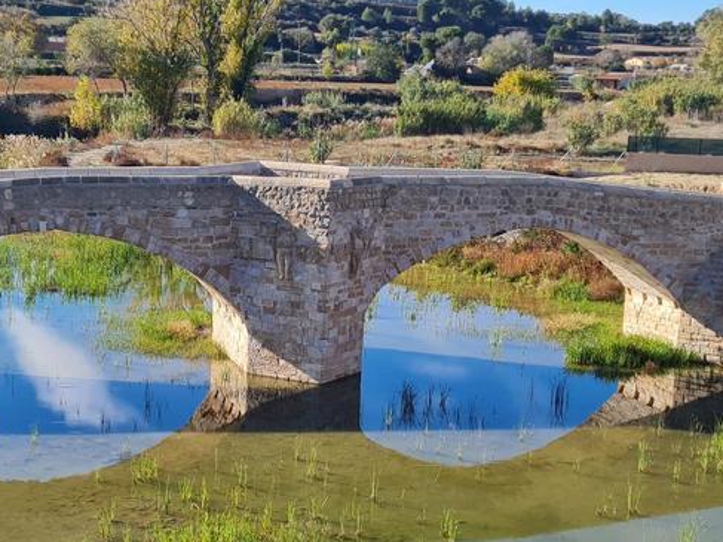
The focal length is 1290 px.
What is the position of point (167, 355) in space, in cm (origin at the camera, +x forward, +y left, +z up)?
(2281, 347, -150)

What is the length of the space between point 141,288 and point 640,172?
16950 millimetres

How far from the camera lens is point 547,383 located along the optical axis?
22512 mm

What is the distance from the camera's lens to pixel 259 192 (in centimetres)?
2099

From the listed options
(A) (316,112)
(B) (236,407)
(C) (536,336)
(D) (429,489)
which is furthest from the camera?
(A) (316,112)

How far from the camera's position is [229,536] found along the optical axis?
46.2ft

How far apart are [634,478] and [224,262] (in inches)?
295

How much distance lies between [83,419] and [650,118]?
33.1 m

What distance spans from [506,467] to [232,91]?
30879 millimetres

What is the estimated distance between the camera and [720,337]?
24283mm

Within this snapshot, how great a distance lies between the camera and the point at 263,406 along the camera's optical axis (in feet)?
66.8

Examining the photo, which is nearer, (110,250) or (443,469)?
(443,469)

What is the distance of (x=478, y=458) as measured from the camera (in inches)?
721

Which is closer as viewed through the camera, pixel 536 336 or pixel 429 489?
pixel 429 489

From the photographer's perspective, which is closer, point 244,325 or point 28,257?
point 244,325

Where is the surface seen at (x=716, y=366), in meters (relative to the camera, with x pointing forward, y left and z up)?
(24.46, -6.48, -1.76)

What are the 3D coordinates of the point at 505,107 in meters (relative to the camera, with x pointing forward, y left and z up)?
(51.08, -5.49, 6.28)

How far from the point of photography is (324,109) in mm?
52742

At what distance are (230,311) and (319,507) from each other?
23.1 ft

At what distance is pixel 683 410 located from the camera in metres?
21.5

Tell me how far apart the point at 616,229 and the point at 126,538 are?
12.0m

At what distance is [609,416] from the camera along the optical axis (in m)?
20.9

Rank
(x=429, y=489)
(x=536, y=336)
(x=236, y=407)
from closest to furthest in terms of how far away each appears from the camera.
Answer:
(x=429, y=489) < (x=236, y=407) < (x=536, y=336)
